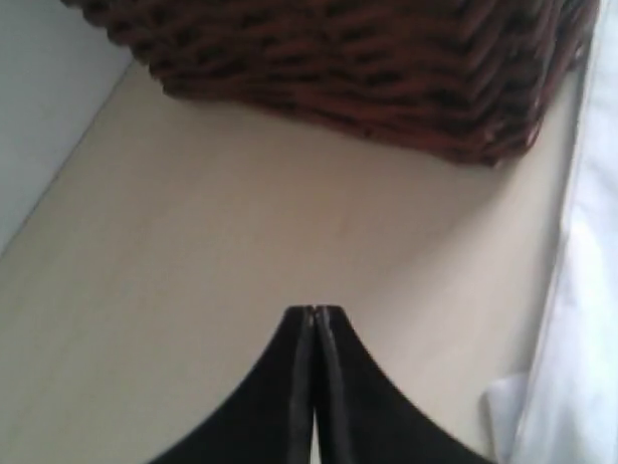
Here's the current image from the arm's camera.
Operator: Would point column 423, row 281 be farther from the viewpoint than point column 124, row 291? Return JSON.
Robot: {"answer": false}
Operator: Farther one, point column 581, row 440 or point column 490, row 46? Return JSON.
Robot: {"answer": "point column 581, row 440"}
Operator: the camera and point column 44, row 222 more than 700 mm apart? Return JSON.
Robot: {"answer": false}
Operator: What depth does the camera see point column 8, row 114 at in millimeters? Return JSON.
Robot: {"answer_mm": 322}
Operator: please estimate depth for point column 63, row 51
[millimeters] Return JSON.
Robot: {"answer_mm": 331}
